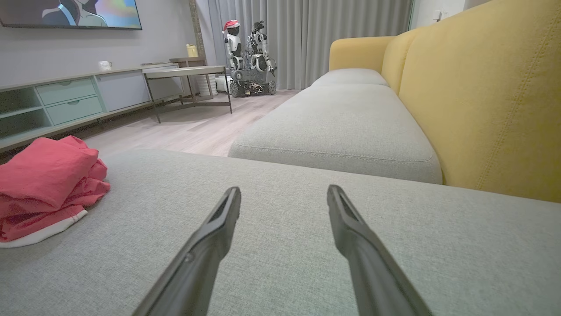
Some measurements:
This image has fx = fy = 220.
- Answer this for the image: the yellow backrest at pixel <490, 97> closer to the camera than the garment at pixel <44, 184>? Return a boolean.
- false
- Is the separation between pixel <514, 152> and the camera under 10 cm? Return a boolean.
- false
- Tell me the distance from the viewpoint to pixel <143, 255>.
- Its depth is about 21.2 cm.
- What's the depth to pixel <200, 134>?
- Around 173.8 cm.
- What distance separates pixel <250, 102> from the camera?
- Estimated at 285.7 cm.
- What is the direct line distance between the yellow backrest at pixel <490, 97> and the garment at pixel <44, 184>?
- approx 68.4 cm
